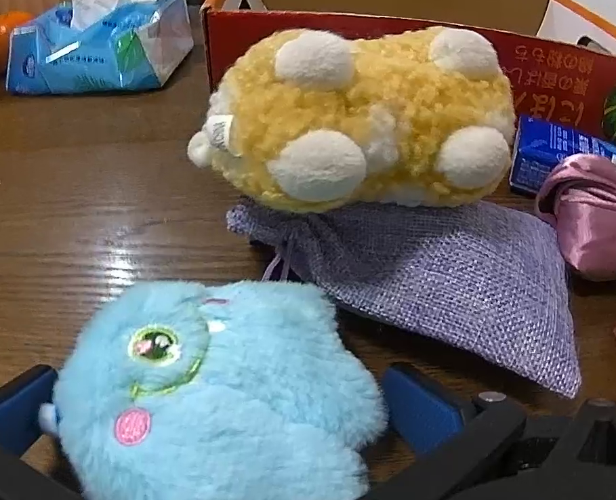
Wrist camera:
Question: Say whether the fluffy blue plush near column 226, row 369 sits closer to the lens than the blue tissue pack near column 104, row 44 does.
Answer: Yes

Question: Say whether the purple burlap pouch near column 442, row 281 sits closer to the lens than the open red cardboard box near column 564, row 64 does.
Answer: Yes

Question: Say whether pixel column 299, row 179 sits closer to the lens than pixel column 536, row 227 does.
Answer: Yes

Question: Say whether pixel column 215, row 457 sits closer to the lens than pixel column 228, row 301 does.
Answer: Yes

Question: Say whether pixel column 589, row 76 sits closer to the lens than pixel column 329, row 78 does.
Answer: No

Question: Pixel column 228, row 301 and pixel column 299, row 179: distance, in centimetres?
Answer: I'd say 3.8 centimetres.

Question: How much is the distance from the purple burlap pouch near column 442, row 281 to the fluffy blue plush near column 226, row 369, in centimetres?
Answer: Just about 7.4 centimetres.

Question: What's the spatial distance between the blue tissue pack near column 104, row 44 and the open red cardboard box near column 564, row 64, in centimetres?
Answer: Around 30.3 centimetres.

